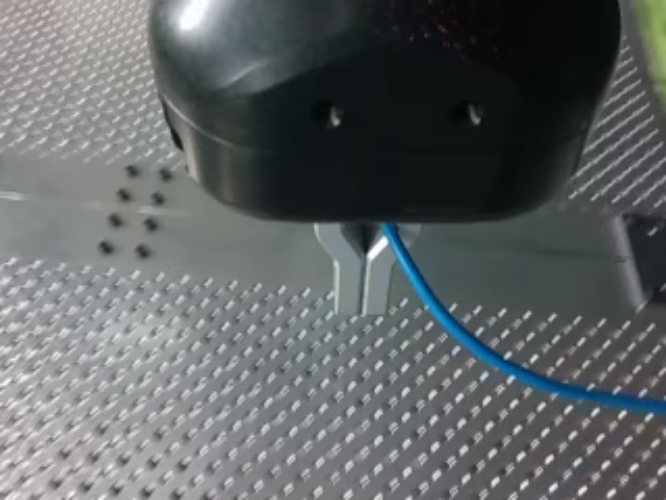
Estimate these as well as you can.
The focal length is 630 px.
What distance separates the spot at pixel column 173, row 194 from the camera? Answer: Approximately 56.6 cm.
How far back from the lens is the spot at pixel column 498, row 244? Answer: Approximately 55.9 cm.
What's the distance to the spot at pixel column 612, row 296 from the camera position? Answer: Approximately 53.5 cm.
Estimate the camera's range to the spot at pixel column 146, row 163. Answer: Approximately 58.6 cm.
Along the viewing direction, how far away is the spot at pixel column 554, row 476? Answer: Approximately 43.8 cm.
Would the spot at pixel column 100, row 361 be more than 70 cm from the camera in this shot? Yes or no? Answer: No.
